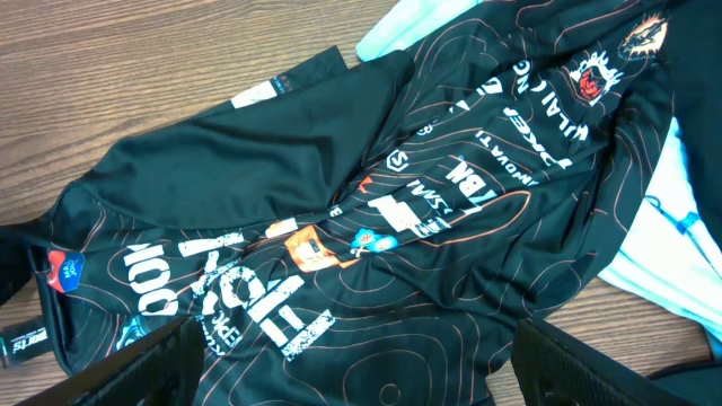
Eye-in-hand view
[request] Does the black garment at (x=455, y=209) lie on the left-hand or right-hand side of the gripper?
[reply] right
[request] Does the small tag at (x=24, y=337) lie on the left-hand or right-hand side of the gripper?
[reply] left
[request] If the hand keeps moving straight where it points, how far until the fingertips are level with the black garment at (x=455, y=209)? Round it.
[reply] about 7 inches
[request] What's the image-vertical offset of the small tag at (x=24, y=337) from the gripper's line in the wrist camera? Round it.
[reply] 6 inches down
[request] Distance from the jaw tips to the small tag at (x=24, y=337) along the approach axis? Round it.
[reply] about 6 inches
